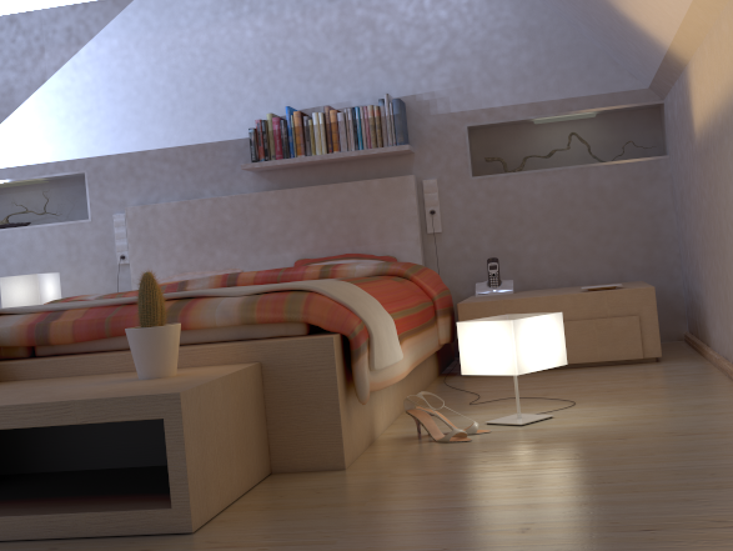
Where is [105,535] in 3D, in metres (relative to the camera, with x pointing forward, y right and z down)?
(2.43, -0.57, 0.57)

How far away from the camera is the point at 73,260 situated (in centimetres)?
635

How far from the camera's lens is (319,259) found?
592 centimetres

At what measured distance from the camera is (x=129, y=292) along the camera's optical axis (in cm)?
513

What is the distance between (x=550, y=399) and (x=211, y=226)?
2.66m

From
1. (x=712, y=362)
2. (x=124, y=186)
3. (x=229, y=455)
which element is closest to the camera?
(x=229, y=455)

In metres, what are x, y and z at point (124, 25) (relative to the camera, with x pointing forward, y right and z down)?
(6.26, -1.39, -1.43)

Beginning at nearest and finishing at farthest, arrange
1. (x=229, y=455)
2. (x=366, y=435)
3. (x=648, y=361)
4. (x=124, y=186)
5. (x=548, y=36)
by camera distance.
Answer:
(x=229, y=455) < (x=366, y=435) < (x=648, y=361) < (x=548, y=36) < (x=124, y=186)

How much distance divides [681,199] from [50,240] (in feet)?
11.5

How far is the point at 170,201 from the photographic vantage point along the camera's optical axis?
623cm

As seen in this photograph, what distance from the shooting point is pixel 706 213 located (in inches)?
177

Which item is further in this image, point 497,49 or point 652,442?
point 497,49

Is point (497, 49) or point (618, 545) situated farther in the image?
point (497, 49)

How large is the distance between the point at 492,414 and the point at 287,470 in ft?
3.26

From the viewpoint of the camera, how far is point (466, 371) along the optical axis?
354 cm

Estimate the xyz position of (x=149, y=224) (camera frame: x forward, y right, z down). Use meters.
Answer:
(6.15, -1.22, -0.29)

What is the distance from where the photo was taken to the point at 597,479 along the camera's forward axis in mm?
2591

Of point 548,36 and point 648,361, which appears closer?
point 648,361

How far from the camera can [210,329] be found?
10.4 feet

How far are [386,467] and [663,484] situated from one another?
774 mm

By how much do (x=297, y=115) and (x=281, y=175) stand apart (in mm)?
397

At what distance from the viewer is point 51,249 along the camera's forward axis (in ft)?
20.9

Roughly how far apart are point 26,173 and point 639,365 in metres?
3.66
